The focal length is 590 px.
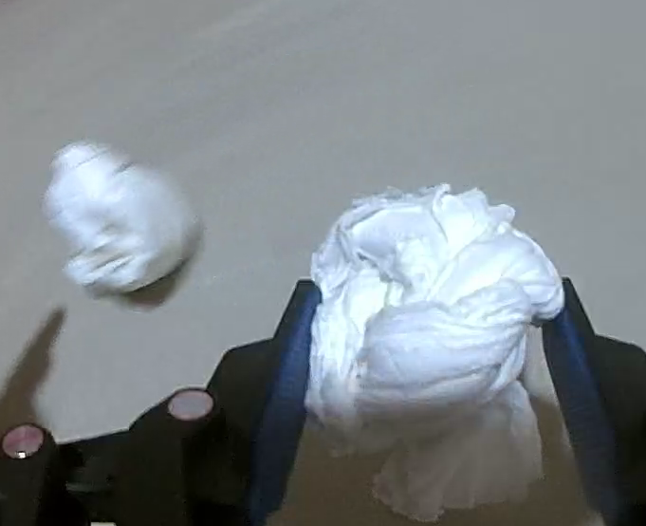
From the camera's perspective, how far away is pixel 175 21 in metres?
0.334

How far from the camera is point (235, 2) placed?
0.323 metres

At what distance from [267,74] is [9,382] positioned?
186 millimetres

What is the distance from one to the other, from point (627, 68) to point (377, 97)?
109 mm

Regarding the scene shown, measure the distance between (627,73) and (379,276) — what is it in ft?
0.540

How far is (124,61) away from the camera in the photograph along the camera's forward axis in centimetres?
32.5

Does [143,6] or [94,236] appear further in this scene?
[143,6]

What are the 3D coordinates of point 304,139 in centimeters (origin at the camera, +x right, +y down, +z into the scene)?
(-0.8, -5.1, 23.9)

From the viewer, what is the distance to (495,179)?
0.199 m

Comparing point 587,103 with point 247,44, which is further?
point 247,44

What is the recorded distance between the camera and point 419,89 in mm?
236

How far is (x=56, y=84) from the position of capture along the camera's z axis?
338 millimetres

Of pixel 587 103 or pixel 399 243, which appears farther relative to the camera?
pixel 587 103

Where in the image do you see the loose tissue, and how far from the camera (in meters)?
[120, 230], 0.188 meters

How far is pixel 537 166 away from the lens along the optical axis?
197mm

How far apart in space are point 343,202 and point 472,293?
0.370 ft

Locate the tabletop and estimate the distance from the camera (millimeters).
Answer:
(528, 102), 215 millimeters

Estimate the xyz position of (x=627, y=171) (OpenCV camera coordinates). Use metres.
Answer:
(0.107, -0.030, 0.184)

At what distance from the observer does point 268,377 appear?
0.093 m
